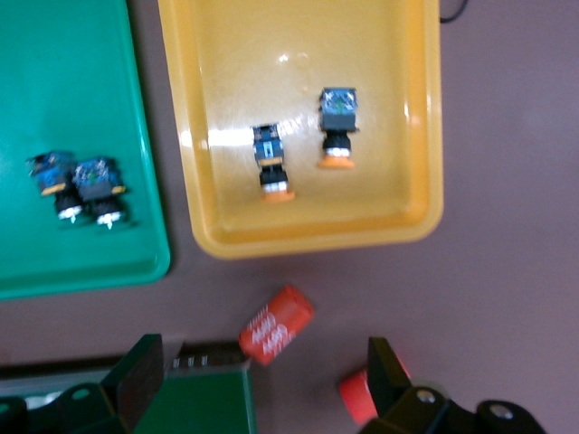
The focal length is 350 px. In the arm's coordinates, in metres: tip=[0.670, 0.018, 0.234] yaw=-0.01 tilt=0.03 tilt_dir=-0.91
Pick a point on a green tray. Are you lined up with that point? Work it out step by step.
Green tray: at (71, 92)
Where the gripper would land: (276, 247)
Offset right in the image ≈ -0.215 m
Offset up in the image ≈ 0.165 m
Image right, in the arm's axes = (cos(yaw), sin(yaw)) = (cos(-0.01), sin(-0.01)) = (1.000, -0.010)
Image up, in the arm's axes = (-sin(yaw), cos(yaw)) = (0.010, 1.000)
Move = offset right × image right + offset up × image up = -0.215 × (1.000, -0.010) + 0.165 × (0.010, 1.000) = (-0.213, 0.167) m
Goal = tip + move = (0.670, 0.018) + (-0.213, 0.167) = (0.457, 0.185) m
Length of the move = √((-0.213)² + 0.167²) = 0.271 m
Lined up (within 0.02 m)? 0.271 ≥ 0.02, so no
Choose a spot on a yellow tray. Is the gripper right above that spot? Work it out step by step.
Yellow tray: at (254, 62)
Where the gripper would land: (276, 247)
Offset right in the image ≈ -0.021 m
Offset up in the image ≈ 0.193 m
Image right, in the arm's axes = (cos(yaw), sin(yaw)) = (cos(-0.01), sin(-0.01)) = (1.000, -0.010)
Image up, in the arm's axes = (-sin(yaw), cos(yaw)) = (0.010, 1.000)
Move = offset right × image right + offset up × image up = -0.021 × (1.000, -0.010) + 0.193 × (0.010, 1.000) = (-0.019, 0.193) m
Goal = tip + move = (0.670, 0.018) + (-0.019, 0.193) = (0.651, 0.211) m
Length of the move = √((-0.019)² + 0.193²) = 0.194 m
Lined up (within 0.02 m)? 0.194 ≥ 0.02, so no
